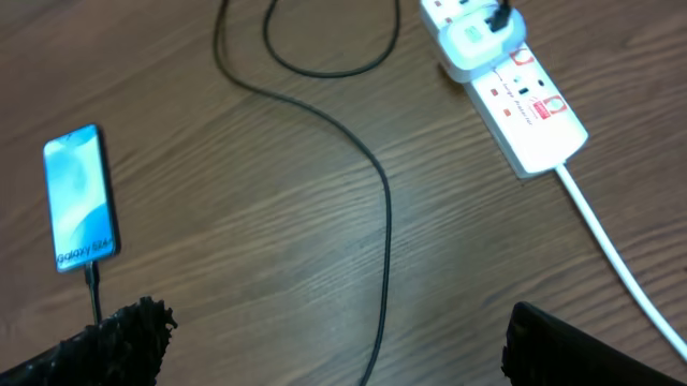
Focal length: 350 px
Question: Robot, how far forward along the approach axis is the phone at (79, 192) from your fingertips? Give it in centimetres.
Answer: Approximately 27.8 cm.

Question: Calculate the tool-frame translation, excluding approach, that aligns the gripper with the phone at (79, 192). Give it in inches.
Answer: Move 11.6 in to the left and 3.6 in down.

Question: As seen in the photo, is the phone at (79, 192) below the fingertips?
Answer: No.

